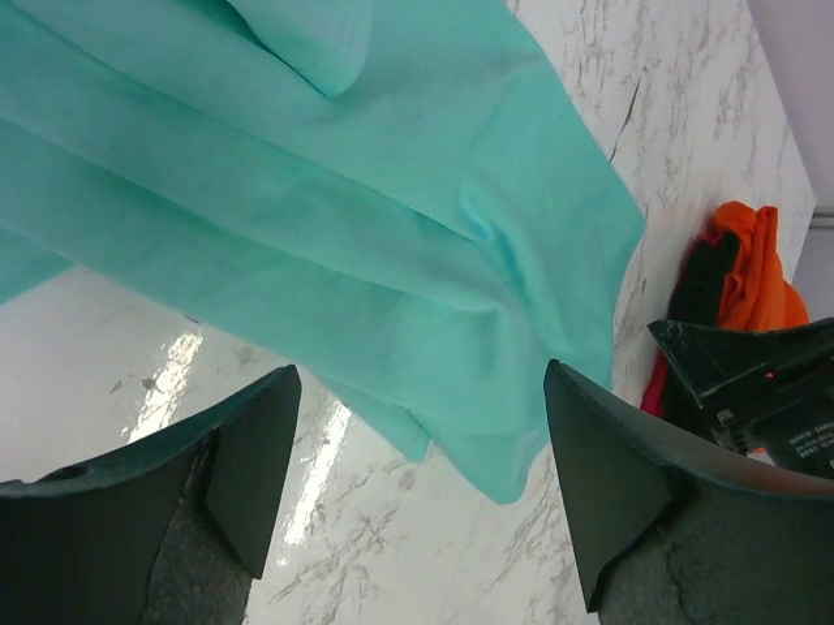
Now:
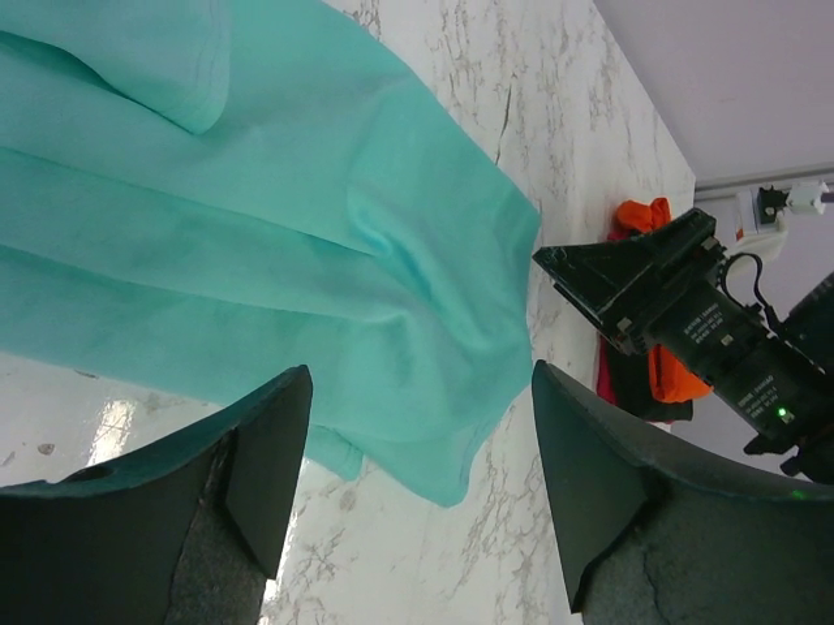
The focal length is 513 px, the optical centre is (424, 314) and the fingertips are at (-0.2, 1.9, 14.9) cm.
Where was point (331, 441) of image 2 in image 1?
[403, 420]
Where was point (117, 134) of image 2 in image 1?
[257, 89]
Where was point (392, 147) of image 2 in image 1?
[512, 132]
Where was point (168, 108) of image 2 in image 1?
[306, 67]
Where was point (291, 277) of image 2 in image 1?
[394, 254]
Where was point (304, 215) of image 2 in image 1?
[416, 192]
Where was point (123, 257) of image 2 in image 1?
[244, 211]
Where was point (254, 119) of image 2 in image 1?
[385, 88]
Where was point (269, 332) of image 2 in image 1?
[363, 305]
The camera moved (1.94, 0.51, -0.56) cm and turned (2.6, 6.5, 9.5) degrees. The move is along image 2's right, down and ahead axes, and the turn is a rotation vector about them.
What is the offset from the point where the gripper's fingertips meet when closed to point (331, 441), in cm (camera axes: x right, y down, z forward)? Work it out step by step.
Match in image 1: (403, 420)
Lens distortion: small
Corrected for the turn = (403, 420) rotated by (-2.6, -6.5, -9.5) degrees = (364, 452)
Disparity in x = 364 - 331 = 33 px
Pixels from centre = 364 - 424 = -60 px
Depth = (focal length * move right - pixels from centre * move ahead) / disparity = (513 * 1.94 - (-60) * (-0.56)) / 33 = (995.22 - 33.6) / 33 = 961.62 / 33 = 29.1 cm
Right of the camera = (x - centre x) * depth / focal length = (331 - 424) * 29.1 / 513 = -5.3 cm
Down from the camera = (y - centre y) * depth / focal length = (441 - 314) * 29.1 / 513 = 7.2 cm
From the fingertips = (right, down, depth) - fingertips = (-5.3, 7.2, 29.1) - (-0.2, 1.9, 14.9) = (-5.1, 5.3, 14.2) cm
Between the fingers? no
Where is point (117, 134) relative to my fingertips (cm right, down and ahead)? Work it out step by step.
Match in image 1: (257, 89)
Lens distortion: small
Corrected for the turn = (257, 89) rotated by (-2.6, -6.5, -9.5) degrees = (159, 142)
Disparity in x = 159 - 117 = 42 px
Pixels from centre = 159 - 424 = -265 px
Depth = (focal length * move right - pixels from centre * move ahead) / disparity = (513 * 1.94 - (-265) * (-0.56)) / 42 = (995.22 - 148.4) / 42 = 846.82 / 42 = 20.2 cm
Right of the camera ≈ -12.3 cm
Down from the camera ≈ -7.2 cm
From the fingertips = (right, down, depth) - fingertips = (-12.3, -7.2, 20.2) - (-0.2, 1.9, 14.9) = (-12.1, -9.1, 5.3) cm
Between the fingers? no
